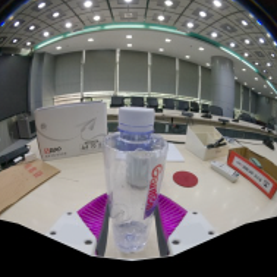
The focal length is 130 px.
point [218, 70] vs the white table seen at [202, 204] closest - the white table seen at [202, 204]
point [220, 98] vs point [44, 182] closest - point [44, 182]
point [210, 81] vs point [106, 43] closest - point [106, 43]
